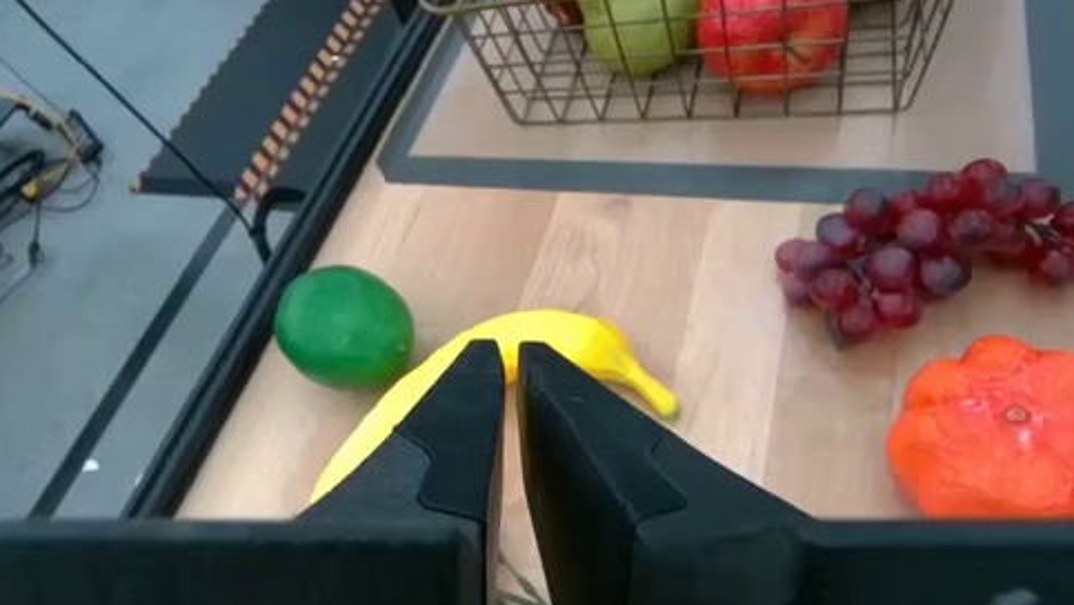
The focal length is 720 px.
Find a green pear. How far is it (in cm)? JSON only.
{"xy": [639, 21], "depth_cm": 44.3}
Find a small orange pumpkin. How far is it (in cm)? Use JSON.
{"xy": [1019, 441], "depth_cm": 24.0}
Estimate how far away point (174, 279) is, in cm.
190.3
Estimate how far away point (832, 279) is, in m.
0.323
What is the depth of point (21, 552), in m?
0.036
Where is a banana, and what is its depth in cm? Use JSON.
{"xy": [588, 341], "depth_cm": 35.5}
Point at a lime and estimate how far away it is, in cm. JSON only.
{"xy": [341, 319], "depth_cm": 37.8}
